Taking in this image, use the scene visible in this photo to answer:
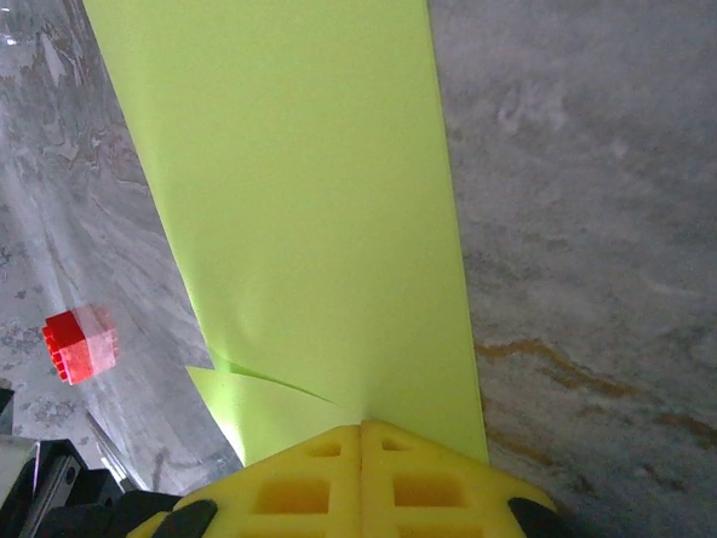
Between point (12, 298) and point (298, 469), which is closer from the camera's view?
point (298, 469)

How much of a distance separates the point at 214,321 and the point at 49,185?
0.20 metres

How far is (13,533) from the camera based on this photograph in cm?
14.9

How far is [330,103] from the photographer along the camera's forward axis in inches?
2.81

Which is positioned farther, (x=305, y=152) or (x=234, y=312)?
(x=234, y=312)

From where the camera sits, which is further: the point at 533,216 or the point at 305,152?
the point at 305,152

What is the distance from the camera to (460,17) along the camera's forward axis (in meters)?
0.05

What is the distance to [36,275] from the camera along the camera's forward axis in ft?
1.63

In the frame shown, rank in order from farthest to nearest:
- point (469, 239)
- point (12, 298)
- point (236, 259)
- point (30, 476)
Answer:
1. point (12, 298)
2. point (30, 476)
3. point (236, 259)
4. point (469, 239)

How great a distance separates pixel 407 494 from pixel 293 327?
0.145ft

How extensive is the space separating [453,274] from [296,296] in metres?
0.04

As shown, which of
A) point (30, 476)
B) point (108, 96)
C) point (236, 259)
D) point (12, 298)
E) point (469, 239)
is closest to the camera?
point (469, 239)

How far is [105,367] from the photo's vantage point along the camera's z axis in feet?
1.14

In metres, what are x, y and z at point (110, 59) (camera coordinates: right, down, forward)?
(-0.069, -0.058, 0.130)

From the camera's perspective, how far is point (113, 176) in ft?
0.55

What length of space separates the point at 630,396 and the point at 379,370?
43 mm

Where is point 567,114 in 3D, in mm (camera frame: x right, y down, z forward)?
(20, -15, 46)

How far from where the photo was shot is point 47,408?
651 mm

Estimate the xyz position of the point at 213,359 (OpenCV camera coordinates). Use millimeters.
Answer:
(-46, 29, 150)

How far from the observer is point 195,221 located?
12.4 cm

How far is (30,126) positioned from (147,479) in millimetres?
295

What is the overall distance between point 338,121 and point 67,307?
0.41m

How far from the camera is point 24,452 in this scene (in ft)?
0.36
